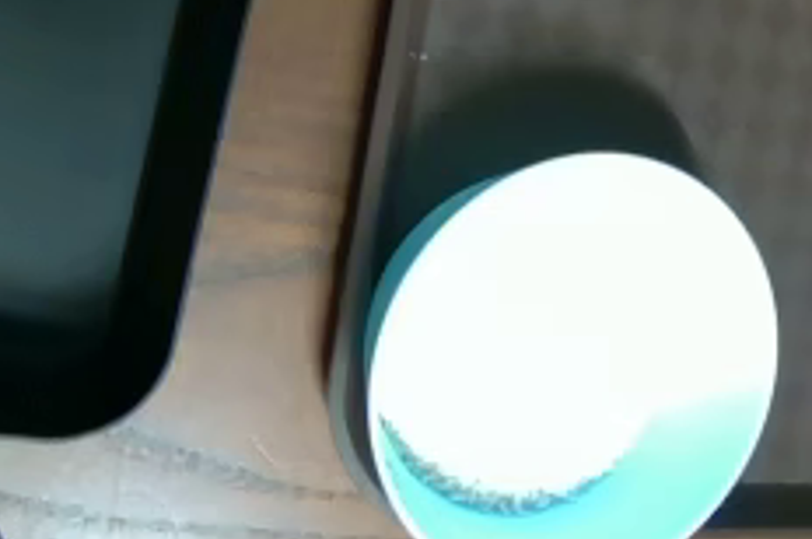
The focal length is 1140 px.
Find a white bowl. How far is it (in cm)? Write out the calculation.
Location: (572, 327)
Edge pixels: (369, 374), (775, 374)
Size in the image = 775 − 369 = 406 px
True size ≈ 11.5 cm
Depth = focal length × true size ÷ size in the image = 1140 × 11.5 ÷ 406 = 32.3 cm
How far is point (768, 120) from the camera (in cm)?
36.7
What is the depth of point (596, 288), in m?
0.33
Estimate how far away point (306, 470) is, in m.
0.32
